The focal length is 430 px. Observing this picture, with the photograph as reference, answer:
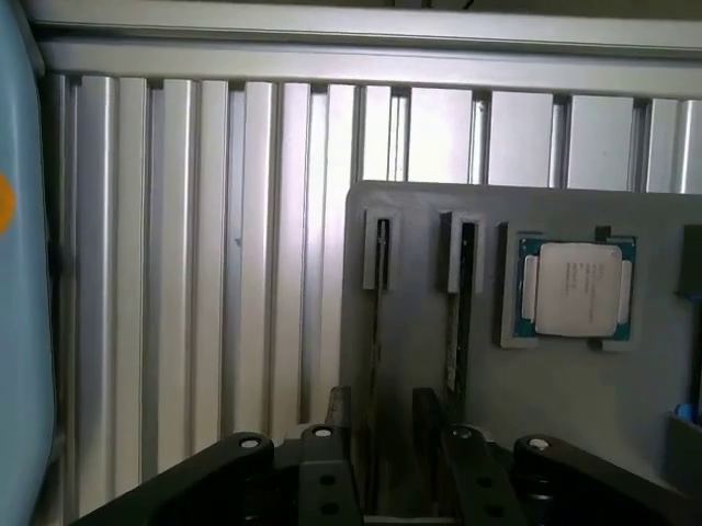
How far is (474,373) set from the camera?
0.682ft

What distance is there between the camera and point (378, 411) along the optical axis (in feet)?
0.683

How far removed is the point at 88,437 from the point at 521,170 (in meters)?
0.253

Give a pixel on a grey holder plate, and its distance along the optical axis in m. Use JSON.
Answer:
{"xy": [416, 273], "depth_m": 0.206}

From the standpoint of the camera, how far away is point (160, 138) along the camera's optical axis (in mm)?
212

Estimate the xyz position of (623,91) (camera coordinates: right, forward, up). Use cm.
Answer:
(13.4, 20.9, 8.7)

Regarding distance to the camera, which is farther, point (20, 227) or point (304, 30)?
point (304, 30)

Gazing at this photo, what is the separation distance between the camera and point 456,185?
0.673 ft

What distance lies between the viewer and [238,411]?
0.216 meters

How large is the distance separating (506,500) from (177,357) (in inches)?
6.99

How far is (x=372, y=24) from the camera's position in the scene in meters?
0.205

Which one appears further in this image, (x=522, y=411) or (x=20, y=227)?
(x=522, y=411)

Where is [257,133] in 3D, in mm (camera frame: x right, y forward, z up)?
(-45, 210, 66)

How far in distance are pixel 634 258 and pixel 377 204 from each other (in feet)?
0.394

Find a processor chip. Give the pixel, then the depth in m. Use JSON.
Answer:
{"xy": [579, 287], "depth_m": 0.192}

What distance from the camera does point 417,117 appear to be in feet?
0.687

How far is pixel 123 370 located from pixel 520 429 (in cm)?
19.8

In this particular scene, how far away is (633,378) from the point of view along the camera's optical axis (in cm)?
20.8
